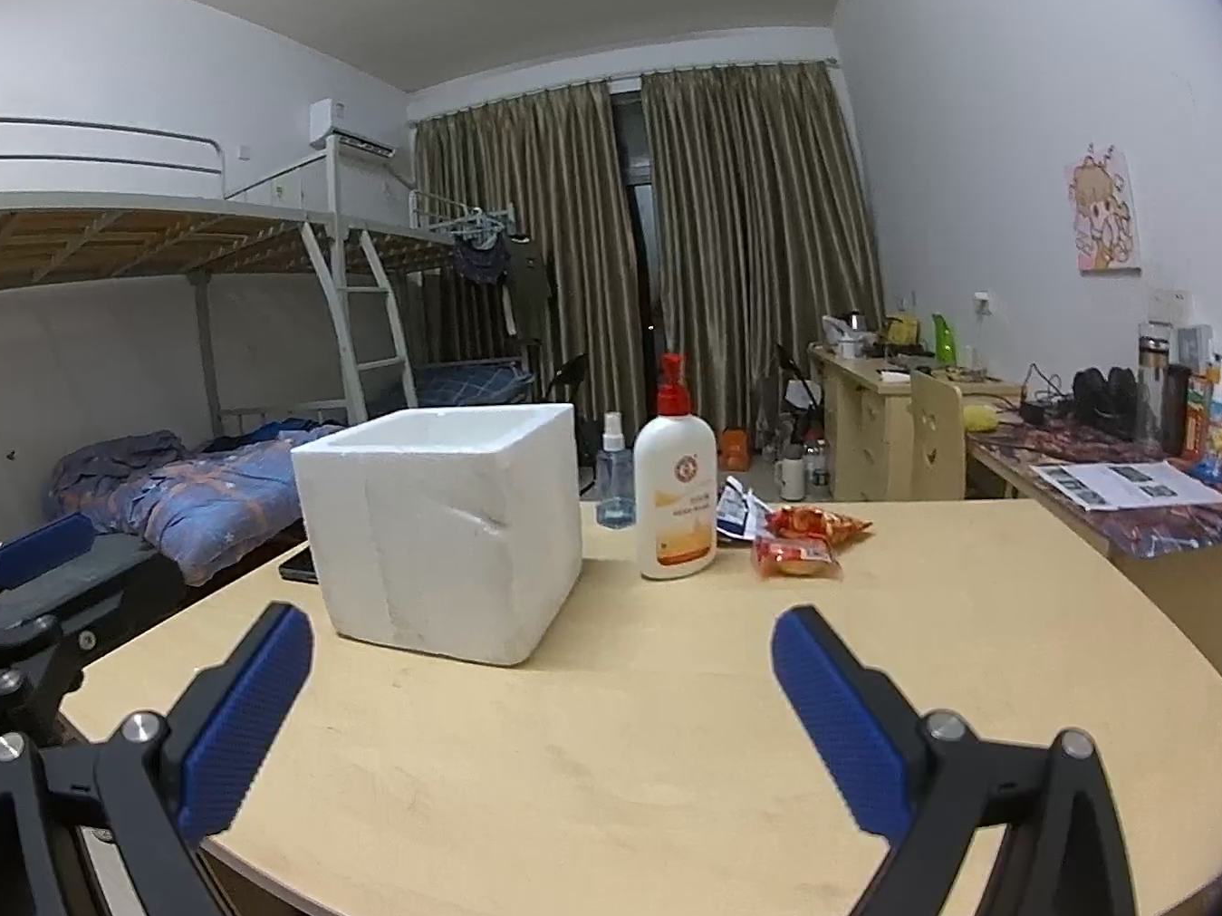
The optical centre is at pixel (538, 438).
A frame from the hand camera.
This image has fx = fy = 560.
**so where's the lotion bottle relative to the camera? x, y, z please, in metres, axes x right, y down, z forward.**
(0.114, 0.041, 0.452)

